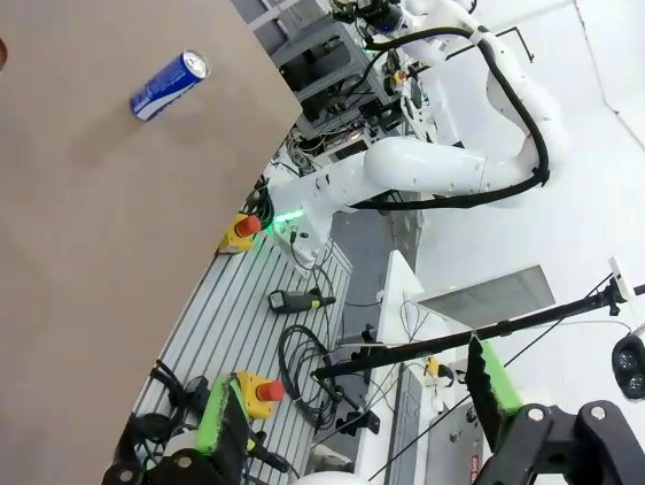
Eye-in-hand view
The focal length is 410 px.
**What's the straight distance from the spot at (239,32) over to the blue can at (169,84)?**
46.7 cm.

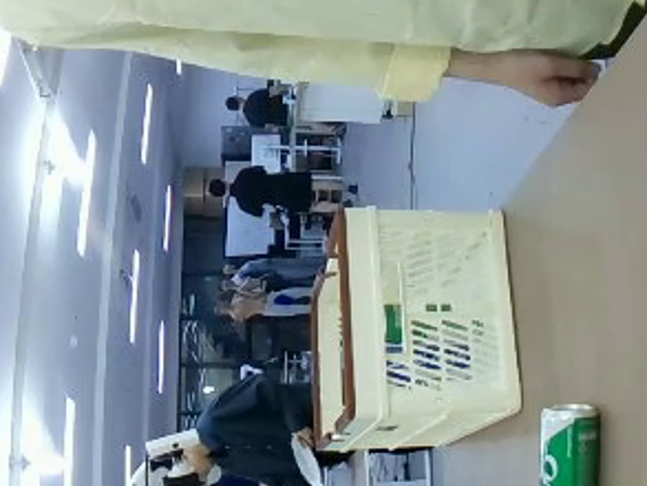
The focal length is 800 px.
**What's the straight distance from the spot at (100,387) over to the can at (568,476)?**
431.3 cm.

